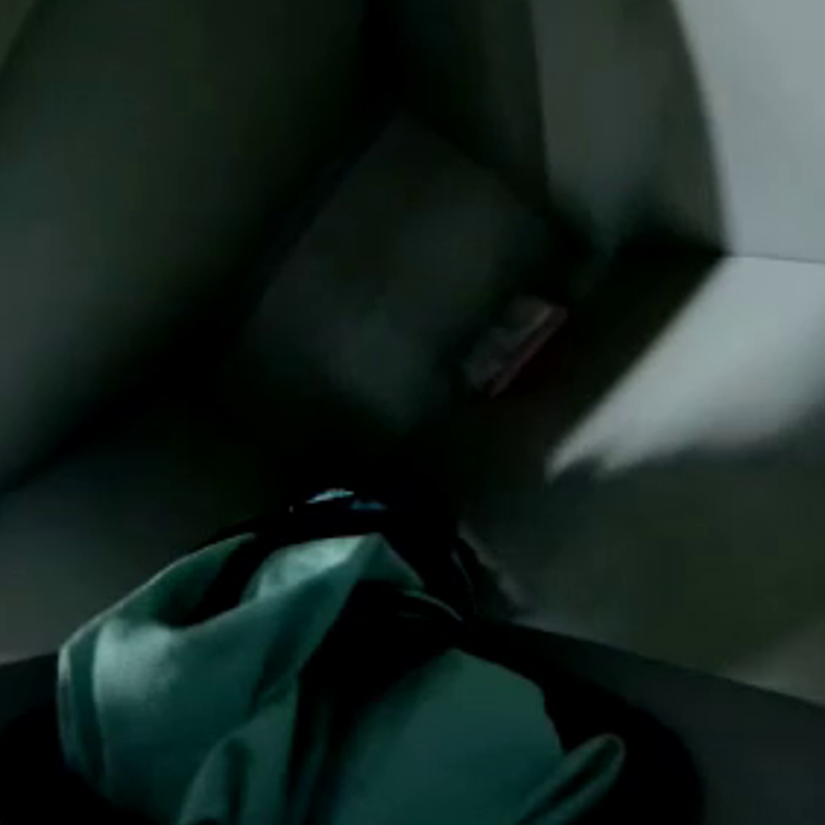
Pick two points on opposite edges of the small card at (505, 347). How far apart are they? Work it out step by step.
Actual size ≈ 7.7 cm
Edges: (469, 390), (546, 302)
Size in the image = sqrt((546 - 469)^2 + (390 - 302)^2) = 117 px
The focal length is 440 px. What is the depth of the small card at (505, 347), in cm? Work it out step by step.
Depth = focal length * actual size / size in the image = 440 * 7.7 / 117 = 29.0 cm
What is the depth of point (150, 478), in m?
0.287
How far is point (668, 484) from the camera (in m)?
0.137
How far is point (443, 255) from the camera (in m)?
0.351
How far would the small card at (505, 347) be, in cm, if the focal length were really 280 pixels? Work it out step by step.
Depth = focal length * actual size / size in the image = 280 * 7.7 / 117 = 18.4 cm
